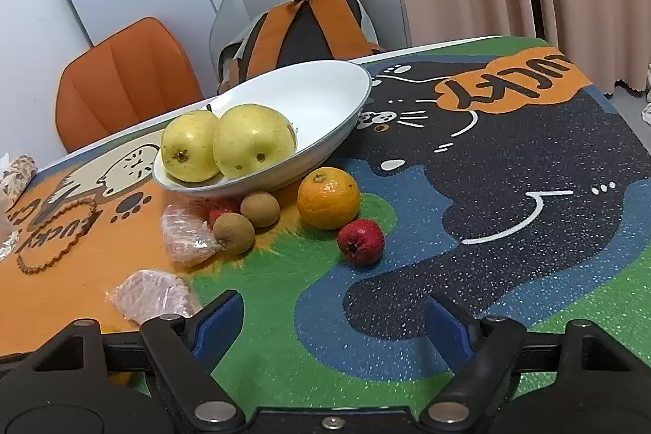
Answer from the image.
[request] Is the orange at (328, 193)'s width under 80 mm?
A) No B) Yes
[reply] B
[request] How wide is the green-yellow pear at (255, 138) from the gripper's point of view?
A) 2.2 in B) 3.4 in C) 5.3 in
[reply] A
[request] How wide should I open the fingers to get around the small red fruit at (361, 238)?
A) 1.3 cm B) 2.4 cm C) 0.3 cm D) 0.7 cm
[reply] B
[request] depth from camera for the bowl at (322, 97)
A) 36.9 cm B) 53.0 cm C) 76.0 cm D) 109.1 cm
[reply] A
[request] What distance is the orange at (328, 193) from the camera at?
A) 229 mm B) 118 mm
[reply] A
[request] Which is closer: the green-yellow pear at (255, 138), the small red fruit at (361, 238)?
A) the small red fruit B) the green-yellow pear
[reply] A
